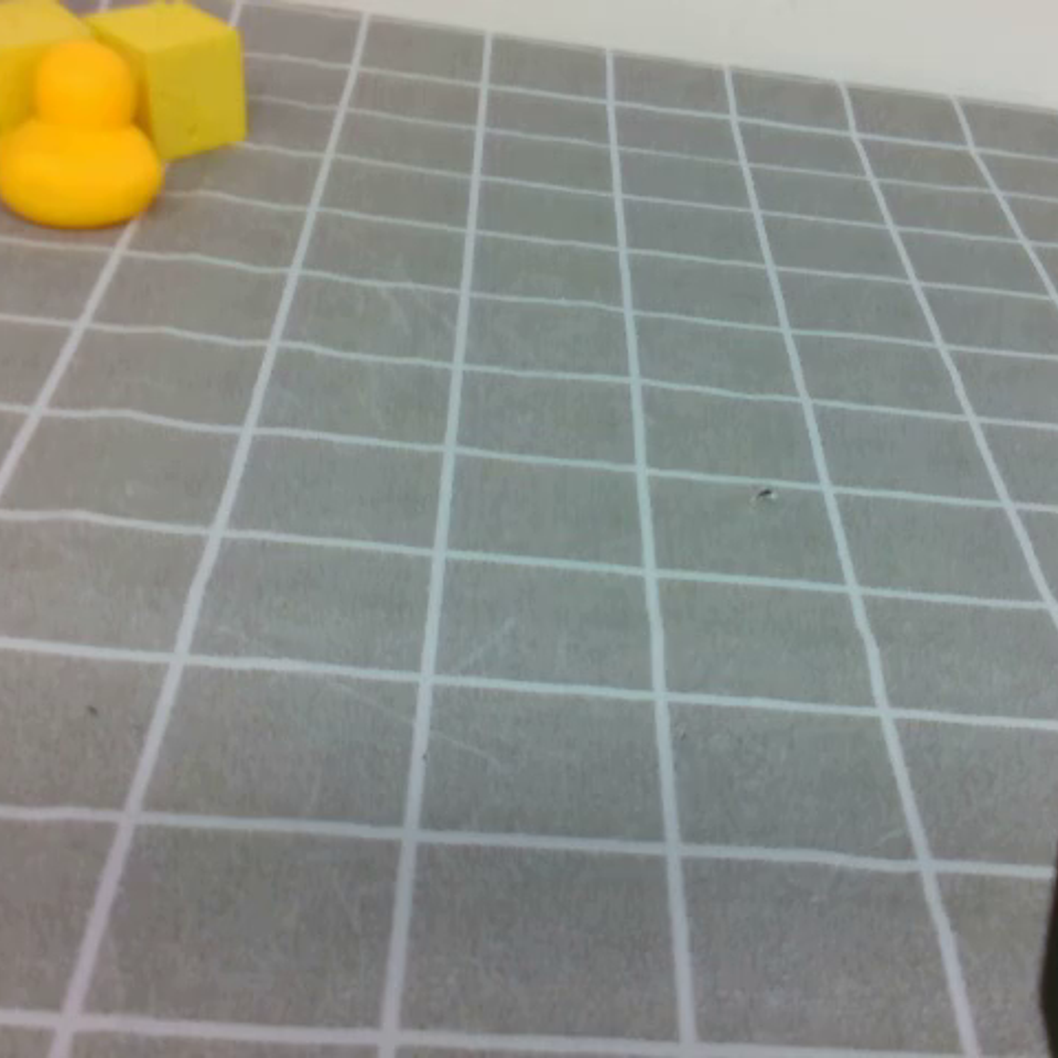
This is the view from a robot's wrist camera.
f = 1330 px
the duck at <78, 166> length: 54 millimetres
